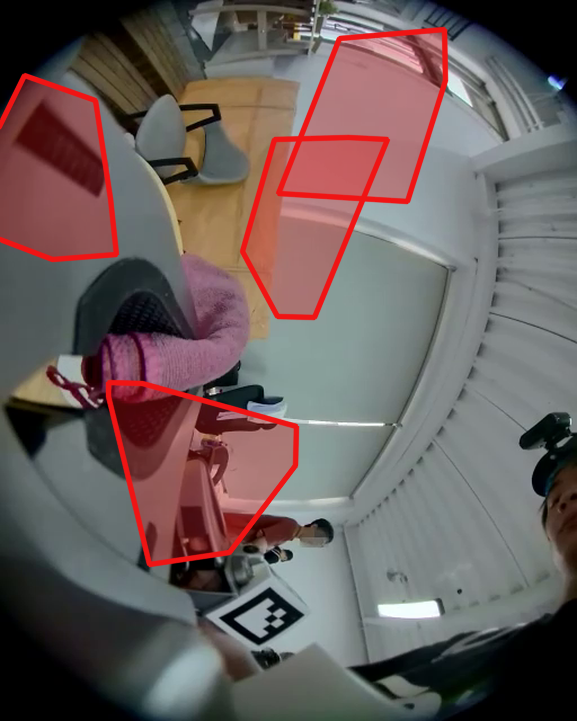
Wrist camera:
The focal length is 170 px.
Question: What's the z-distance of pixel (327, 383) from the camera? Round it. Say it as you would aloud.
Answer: one hundred fifty-five centimetres

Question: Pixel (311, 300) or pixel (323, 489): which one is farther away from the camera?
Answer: pixel (323, 489)

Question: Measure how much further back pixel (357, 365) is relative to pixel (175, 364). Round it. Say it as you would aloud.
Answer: one hundred forty-two centimetres

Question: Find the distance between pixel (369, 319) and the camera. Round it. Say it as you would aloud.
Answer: one hundred thirty-two centimetres

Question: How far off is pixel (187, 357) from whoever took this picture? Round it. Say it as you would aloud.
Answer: eight centimetres

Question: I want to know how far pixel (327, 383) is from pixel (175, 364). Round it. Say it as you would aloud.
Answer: one hundred fifty-five centimetres

